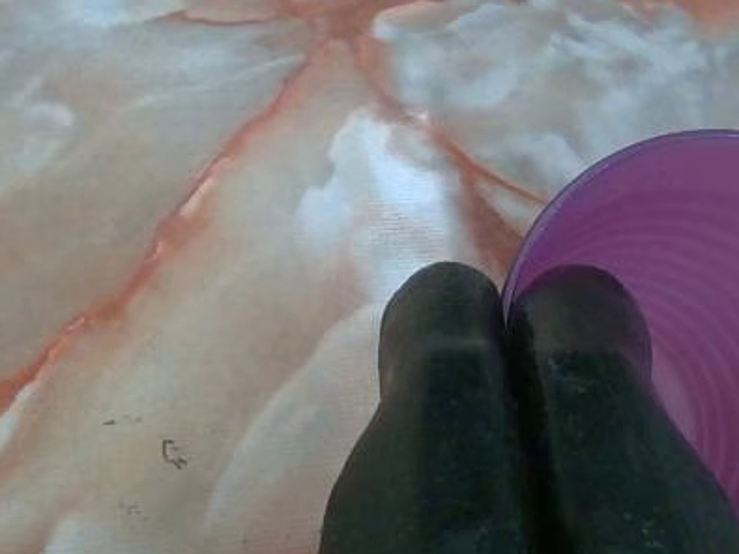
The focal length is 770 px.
Need depth of point [96, 191] from the camera.
[A] 0.201 m
[B] 0.374 m
A

Taking depth into account, what's the distance between point [680, 262] and point [96, 191]?
[A] 0.068 m
[B] 0.143 m
B

Give me the range from the camera to point [178, 10].
[A] 0.403 m
[B] 0.228 m
B

For point [689, 457] and point [43, 508], whose distance to the camera is larger?
[A] point [43, 508]
[B] point [689, 457]
A

Under 0.33 m from the camera, point [246, 395]?
[A] No
[B] Yes
B

Is point [232, 410] more in the foreground than point [680, 262]?
[A] Yes
[B] No
B

